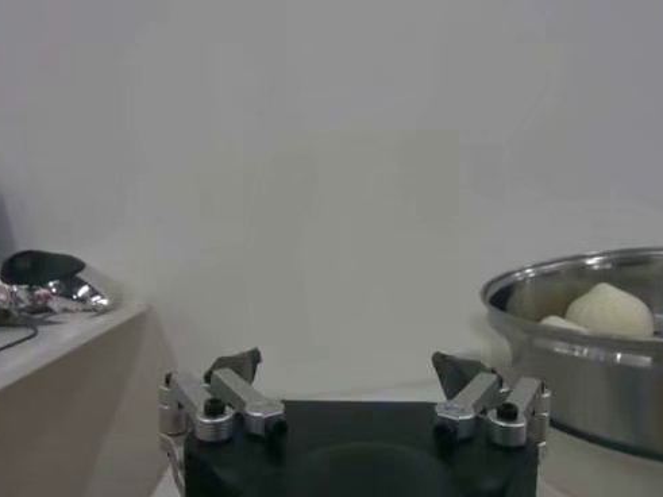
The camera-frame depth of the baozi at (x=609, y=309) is 0.43 meters.
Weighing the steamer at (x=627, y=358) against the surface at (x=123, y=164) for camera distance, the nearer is the steamer at (x=627, y=358).
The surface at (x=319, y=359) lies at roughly 0.73 meters from the camera.
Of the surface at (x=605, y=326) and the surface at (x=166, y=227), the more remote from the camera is the surface at (x=166, y=227).
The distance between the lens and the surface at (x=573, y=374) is 0.28 meters.
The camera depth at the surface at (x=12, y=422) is 0.80 meters.
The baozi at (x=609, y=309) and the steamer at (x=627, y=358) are 0.19 meters apart.
